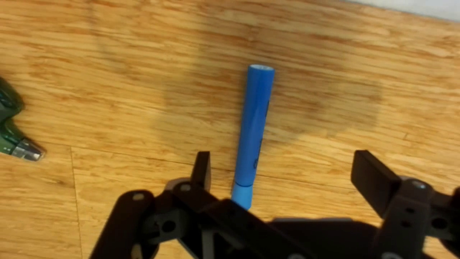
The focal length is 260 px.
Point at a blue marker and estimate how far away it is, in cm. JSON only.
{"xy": [261, 73], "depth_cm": 16.5}
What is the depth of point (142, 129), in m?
0.205
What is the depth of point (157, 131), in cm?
20.5
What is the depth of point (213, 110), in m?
0.197
